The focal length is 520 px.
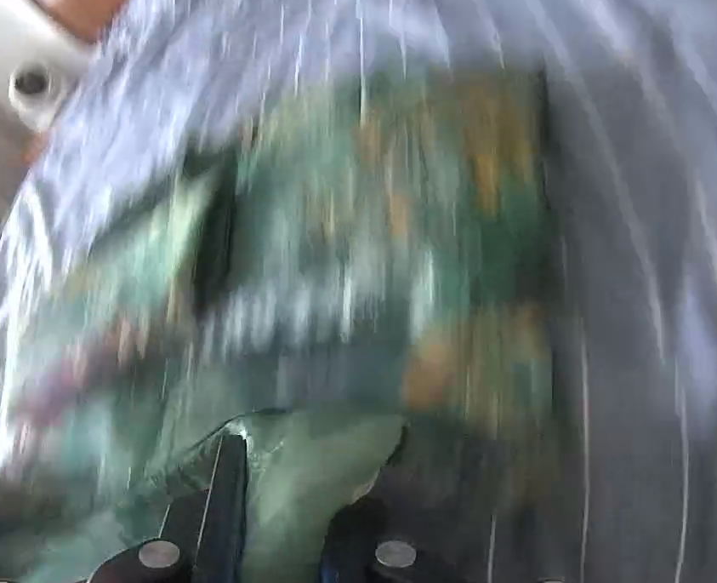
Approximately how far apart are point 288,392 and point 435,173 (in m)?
0.154

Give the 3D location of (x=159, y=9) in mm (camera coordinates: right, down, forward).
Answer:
(-519, -796, 1236)

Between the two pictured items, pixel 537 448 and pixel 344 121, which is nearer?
pixel 537 448

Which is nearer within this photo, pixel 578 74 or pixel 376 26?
pixel 578 74

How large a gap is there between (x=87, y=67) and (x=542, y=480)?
242.0 cm

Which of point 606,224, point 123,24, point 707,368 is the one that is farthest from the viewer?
point 123,24

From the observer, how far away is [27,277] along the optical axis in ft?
2.494

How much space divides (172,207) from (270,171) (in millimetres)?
107

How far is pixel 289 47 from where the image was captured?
66.6 centimetres

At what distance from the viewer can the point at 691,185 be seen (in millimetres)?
249

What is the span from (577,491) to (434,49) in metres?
0.392

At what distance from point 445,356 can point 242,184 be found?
0.850 ft

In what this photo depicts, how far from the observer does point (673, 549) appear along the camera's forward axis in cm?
17.1

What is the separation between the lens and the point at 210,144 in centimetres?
58.4

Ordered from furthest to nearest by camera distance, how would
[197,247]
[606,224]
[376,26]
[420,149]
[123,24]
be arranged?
[123,24], [376,26], [197,247], [420,149], [606,224]

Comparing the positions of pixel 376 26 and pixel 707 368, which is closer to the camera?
pixel 707 368

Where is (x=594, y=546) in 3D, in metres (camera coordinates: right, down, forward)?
(0.106, 0.105, 0.190)

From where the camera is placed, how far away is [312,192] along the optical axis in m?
0.369

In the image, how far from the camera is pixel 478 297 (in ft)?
0.868

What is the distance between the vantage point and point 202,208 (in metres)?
0.411

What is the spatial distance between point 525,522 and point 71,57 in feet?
8.033

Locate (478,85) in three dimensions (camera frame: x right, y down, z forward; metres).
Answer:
(0.081, -0.132, 0.316)

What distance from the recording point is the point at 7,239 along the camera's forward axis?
3.032 ft
